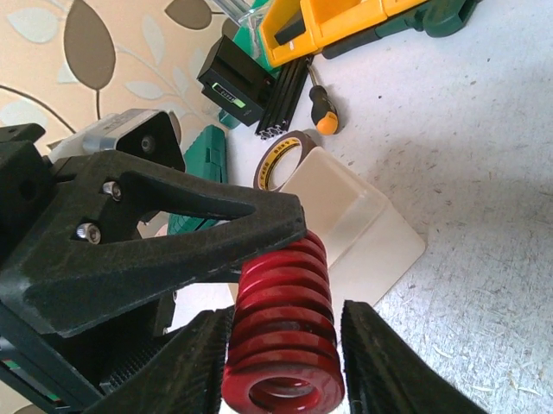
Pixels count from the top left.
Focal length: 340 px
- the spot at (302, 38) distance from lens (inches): 19.6
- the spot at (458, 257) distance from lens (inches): 9.1
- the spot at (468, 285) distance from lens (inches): 8.6
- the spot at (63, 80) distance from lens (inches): 22.8
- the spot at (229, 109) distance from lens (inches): 22.8
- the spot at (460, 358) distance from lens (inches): 8.0
